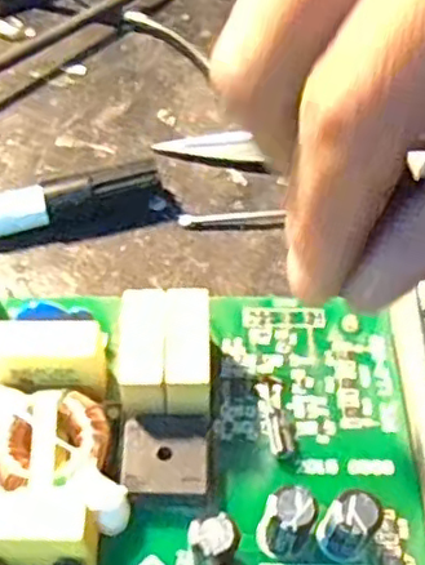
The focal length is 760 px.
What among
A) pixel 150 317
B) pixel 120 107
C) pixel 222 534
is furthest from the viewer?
pixel 120 107

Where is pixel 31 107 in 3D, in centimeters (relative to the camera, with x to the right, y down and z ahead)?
(-7.9, -7.6, 33.3)

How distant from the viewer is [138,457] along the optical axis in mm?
165

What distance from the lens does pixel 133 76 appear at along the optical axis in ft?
1.123

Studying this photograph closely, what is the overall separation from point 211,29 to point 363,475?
0.249 m

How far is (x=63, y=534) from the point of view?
141 millimetres

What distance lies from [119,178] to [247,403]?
13.0 centimetres

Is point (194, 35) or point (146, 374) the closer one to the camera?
point (146, 374)

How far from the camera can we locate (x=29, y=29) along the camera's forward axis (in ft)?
1.195

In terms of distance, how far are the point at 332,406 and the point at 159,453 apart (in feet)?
0.147

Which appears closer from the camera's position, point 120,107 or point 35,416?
point 35,416

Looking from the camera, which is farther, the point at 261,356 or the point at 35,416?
the point at 261,356

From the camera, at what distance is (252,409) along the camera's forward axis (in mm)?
181

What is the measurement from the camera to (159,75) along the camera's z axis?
34.3 centimetres

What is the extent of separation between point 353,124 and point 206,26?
10.15 inches

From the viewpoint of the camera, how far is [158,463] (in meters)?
0.164

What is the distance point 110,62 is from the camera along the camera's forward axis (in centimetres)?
35.0

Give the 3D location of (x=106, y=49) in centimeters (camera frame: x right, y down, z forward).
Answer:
(-4.9, -10.5, 35.3)

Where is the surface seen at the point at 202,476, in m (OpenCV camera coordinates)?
(-0.002, 0.043, 0.163)

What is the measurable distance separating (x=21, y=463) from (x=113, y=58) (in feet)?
0.777

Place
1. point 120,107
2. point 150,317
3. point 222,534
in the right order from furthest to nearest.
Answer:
1. point 120,107
2. point 150,317
3. point 222,534

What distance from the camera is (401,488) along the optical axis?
170 mm

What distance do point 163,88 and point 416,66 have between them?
0.772ft
